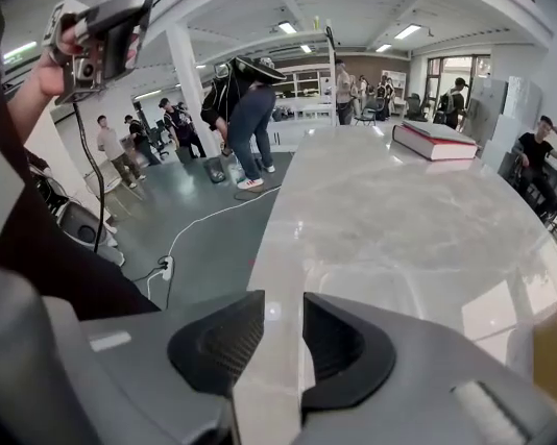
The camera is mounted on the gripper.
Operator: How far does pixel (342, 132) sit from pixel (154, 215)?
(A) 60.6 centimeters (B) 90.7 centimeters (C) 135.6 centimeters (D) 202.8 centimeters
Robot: D
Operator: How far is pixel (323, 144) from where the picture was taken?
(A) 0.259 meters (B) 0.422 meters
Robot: B
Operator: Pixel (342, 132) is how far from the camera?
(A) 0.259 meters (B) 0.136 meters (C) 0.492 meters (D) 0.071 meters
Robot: C
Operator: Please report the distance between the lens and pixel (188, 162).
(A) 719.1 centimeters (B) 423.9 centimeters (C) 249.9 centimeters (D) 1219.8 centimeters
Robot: C
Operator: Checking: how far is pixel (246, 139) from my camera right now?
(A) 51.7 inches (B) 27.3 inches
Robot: A
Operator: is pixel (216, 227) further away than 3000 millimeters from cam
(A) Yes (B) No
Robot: B
